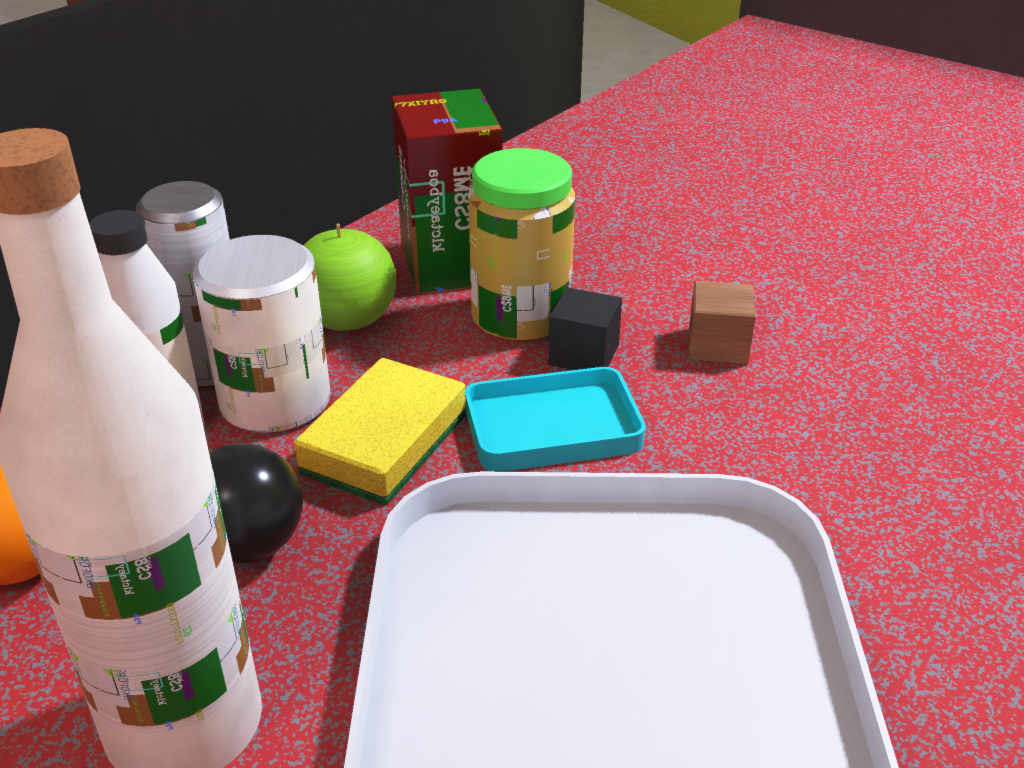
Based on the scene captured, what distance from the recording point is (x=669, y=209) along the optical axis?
0.968m

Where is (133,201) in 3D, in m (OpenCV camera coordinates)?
(-0.371, -0.179, 1.081)

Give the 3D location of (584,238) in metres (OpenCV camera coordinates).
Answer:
(0.061, -0.122, 0.926)

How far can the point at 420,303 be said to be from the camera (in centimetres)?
84.5

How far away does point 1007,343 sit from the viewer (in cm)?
80.2

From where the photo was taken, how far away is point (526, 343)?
0.801 meters

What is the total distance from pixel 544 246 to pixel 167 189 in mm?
249

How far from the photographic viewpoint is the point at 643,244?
3.012 ft

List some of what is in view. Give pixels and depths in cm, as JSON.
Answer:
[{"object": "ball", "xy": [256, 499], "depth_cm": 58.7}, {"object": "tray", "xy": [553, 419], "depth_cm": 72.5}]

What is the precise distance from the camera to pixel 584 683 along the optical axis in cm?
55.4

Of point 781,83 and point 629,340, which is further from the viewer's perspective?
point 781,83

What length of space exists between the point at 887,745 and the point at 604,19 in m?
3.915

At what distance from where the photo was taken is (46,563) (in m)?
0.433

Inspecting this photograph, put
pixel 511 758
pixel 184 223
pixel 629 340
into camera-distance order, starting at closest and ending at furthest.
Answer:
pixel 511 758 < pixel 184 223 < pixel 629 340

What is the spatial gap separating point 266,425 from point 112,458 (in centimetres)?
30.8

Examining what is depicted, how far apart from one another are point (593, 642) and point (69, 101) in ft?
2.347

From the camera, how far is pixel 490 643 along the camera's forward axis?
22.63 inches

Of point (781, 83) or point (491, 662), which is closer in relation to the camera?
point (491, 662)
